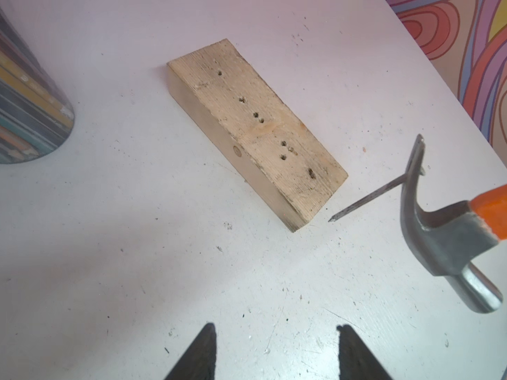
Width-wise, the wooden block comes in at 8.5 cm.
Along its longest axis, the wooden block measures 20.1 cm.
